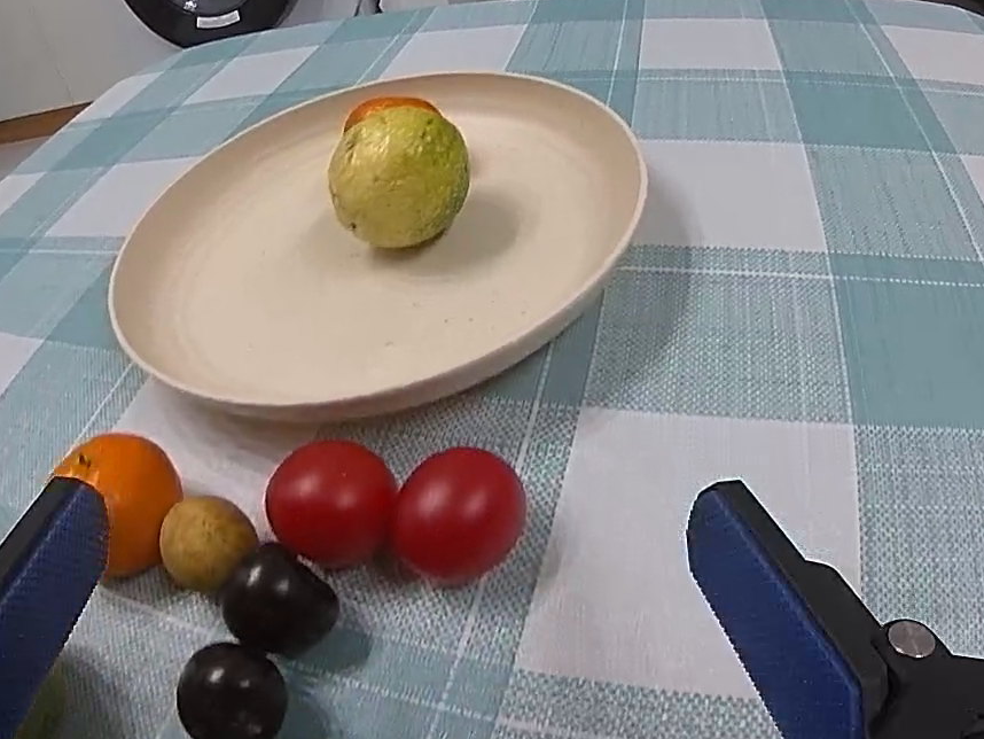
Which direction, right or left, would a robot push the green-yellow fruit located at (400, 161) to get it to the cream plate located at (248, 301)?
Left.
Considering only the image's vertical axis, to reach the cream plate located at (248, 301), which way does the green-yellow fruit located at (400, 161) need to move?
Down.
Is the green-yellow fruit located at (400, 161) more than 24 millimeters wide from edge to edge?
Yep.
